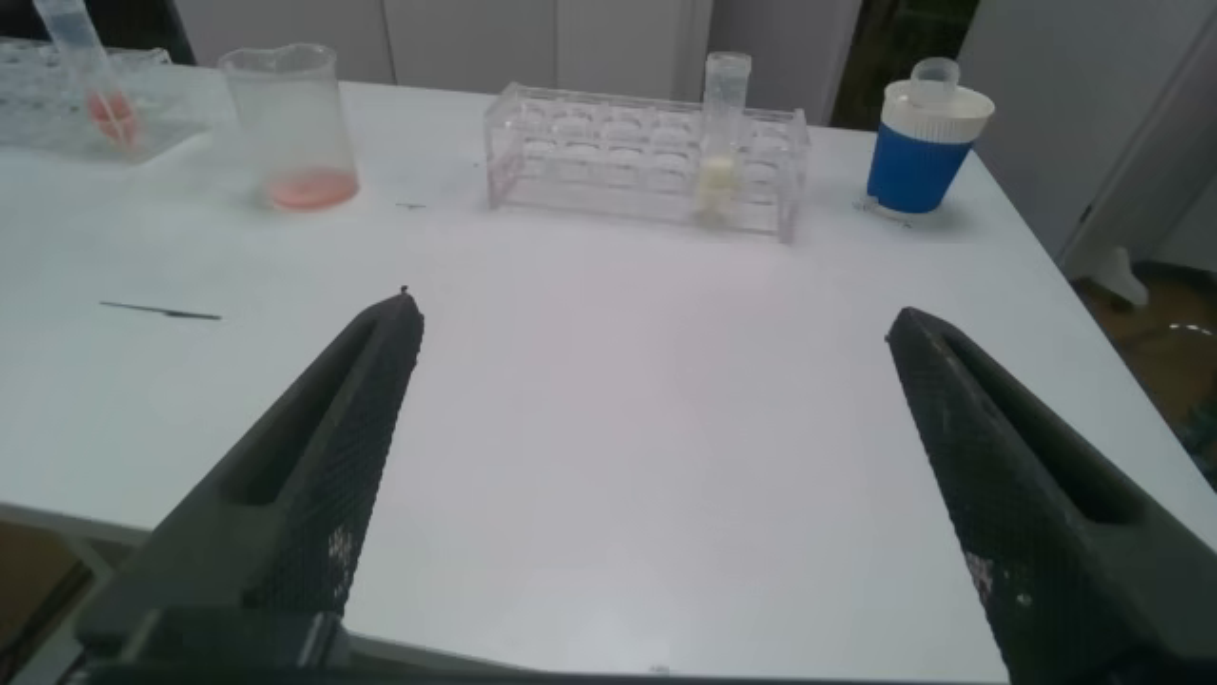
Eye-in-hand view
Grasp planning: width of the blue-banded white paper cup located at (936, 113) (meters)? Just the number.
0.068
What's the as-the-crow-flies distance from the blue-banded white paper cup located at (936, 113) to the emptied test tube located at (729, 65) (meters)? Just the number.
0.159
